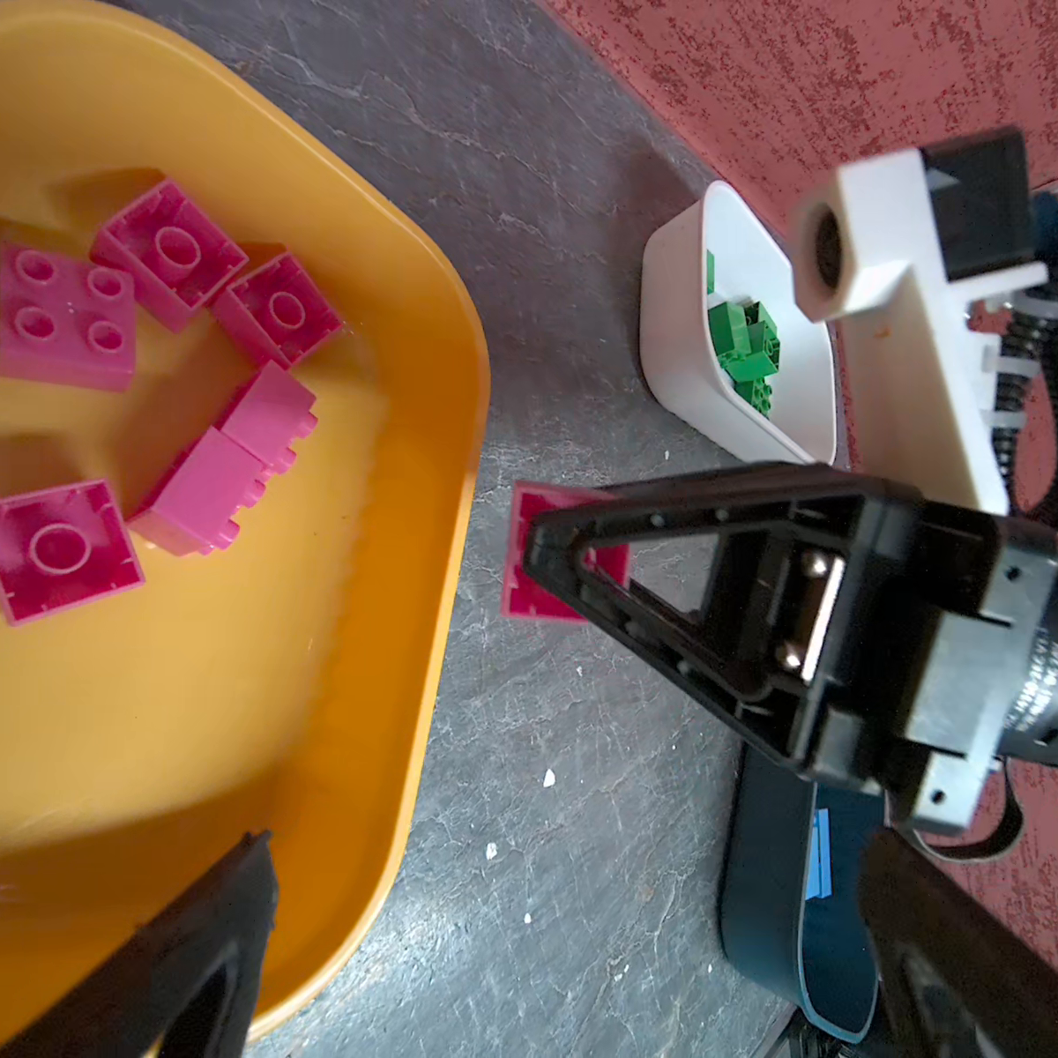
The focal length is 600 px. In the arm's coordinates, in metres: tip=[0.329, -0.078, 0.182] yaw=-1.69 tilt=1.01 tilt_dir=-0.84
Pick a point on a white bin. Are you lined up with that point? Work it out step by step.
White bin: pixel (672, 367)
Going straight down, the gripper lands at: (207, 764)
Error right in the image ≈ 0.261 m
Error up in the image ≈ 0.226 m
Image right, in the arm's axes = (cos(yaw), sin(yaw)) = (cos(-1.69), sin(-1.69)) = (-0.119, -0.993)
Image up, in the arm's axes = (-sin(yaw), cos(yaw)) = (0.993, -0.119)
Move = error right · image right + error up · image up = 0.261 · (-0.119, -0.993) + 0.226 · (0.993, -0.119) = (0.193, -0.286) m
Target = tip + move = (0.329, -0.078) + (0.193, -0.286) = (0.522, -0.364) m
Distance to move = √(0.193² + (-0.286)²) = 0.345 m
Lined up (within 0.02 m)? 0.345 ≥ 0.02, so no
